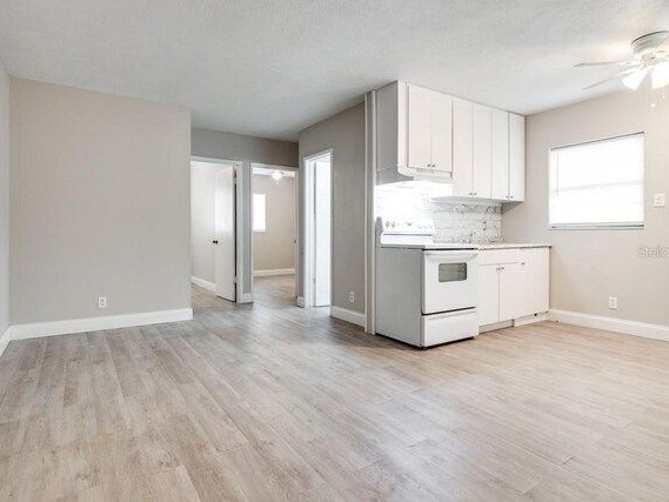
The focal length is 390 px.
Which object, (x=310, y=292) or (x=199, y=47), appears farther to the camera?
(x=310, y=292)

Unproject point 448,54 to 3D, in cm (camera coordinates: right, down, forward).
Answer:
(91, -158, 312)

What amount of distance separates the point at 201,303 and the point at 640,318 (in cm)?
522

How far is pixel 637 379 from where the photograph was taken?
2.69 m

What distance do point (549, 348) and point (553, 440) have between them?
1.76 metres

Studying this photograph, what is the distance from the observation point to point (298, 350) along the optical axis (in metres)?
3.31

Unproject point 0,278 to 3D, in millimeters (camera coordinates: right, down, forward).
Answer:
(-2778, 225, 3146)

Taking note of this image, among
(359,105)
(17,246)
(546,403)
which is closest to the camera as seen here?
(546,403)

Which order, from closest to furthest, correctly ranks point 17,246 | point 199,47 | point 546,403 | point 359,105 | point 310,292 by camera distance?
point 546,403
point 199,47
point 17,246
point 359,105
point 310,292

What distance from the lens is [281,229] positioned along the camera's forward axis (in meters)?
9.93

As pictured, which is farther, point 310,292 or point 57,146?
point 310,292

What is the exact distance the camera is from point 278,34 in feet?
9.17

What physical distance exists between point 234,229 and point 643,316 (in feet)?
16.3

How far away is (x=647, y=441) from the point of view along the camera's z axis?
1877 mm

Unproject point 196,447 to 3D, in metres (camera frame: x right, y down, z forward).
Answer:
(-0.64, 0.91, 1.78)

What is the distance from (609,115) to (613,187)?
0.74m

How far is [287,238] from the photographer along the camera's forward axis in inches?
393

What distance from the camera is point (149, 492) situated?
1460mm

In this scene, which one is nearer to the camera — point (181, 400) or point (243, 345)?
point (181, 400)

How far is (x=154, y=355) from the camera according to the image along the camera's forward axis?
10.3 feet

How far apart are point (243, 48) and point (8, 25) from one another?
161cm

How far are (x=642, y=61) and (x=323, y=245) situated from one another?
3751 mm

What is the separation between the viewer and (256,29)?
2.73m
